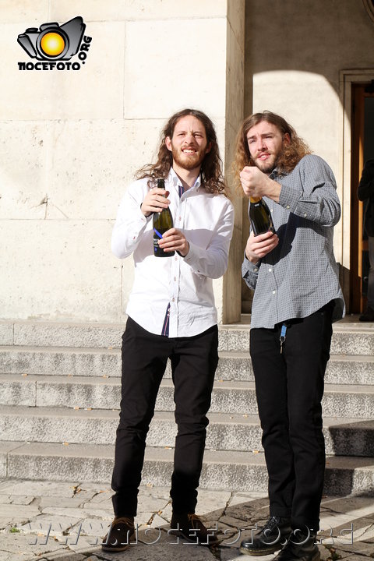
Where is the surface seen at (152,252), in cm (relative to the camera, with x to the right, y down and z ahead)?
(-17, -14, 350)

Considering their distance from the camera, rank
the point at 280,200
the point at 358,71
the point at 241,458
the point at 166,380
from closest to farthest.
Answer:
the point at 280,200 < the point at 241,458 < the point at 166,380 < the point at 358,71

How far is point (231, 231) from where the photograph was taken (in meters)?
3.65

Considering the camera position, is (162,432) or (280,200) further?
(162,432)

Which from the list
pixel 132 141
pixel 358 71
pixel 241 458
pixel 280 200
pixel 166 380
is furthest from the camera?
pixel 358 71

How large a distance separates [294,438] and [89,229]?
13.6ft

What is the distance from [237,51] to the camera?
24.9ft

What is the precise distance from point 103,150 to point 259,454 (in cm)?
346

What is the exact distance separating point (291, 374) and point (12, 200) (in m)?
4.54

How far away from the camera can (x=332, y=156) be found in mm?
9367

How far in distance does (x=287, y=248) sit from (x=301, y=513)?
1138 mm

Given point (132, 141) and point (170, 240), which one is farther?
point (132, 141)

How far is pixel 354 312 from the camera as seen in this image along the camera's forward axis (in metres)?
9.55

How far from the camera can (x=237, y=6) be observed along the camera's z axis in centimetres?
749

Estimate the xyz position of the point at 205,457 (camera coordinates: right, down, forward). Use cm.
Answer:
(11, 110, 456)

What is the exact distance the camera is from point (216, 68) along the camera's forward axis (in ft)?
22.3

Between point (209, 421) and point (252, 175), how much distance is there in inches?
90.2

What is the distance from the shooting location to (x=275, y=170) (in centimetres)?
330

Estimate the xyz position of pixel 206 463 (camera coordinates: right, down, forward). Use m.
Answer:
(0.12, 1.11, 4.42)

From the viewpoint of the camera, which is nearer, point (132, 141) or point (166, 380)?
point (166, 380)

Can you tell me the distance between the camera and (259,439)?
4.74 m

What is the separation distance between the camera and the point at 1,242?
700 centimetres

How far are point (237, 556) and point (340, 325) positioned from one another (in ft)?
12.8
